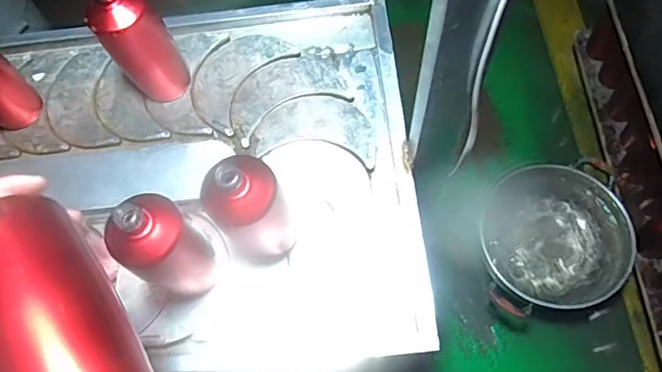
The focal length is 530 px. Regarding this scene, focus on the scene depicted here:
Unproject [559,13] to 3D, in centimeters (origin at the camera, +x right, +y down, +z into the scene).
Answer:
(72.7, -55.1, 166.9)

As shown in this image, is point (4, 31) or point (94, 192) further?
point (4, 31)

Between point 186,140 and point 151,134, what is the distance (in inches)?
2.17

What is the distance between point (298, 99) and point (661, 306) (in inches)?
39.55

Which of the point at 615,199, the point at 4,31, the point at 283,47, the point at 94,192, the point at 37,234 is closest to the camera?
the point at 37,234

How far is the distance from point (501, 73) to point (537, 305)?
865mm

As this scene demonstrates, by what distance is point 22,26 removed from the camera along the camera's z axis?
1.520m

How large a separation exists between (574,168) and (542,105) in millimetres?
485

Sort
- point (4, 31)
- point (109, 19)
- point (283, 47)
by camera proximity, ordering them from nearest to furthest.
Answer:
point (109, 19)
point (283, 47)
point (4, 31)

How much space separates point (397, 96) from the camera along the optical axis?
74.6cm

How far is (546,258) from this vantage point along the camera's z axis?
1.234 meters

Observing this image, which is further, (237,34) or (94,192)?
(237,34)

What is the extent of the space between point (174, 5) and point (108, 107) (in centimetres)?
122.8

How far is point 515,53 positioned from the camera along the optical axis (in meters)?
1.676

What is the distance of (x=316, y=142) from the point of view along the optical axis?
0.746 m

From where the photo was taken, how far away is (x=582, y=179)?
1243mm

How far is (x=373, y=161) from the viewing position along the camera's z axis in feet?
2.388

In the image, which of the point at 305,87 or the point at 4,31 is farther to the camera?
the point at 4,31

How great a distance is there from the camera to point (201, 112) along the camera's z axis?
2.558 feet

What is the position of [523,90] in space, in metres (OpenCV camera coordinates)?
(0.621, -0.310, 1.695)

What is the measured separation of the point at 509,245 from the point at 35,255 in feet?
3.620

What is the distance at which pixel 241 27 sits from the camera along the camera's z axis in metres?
0.829

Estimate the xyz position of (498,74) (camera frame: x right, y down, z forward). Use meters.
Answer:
(0.546, -0.365, 1.714)
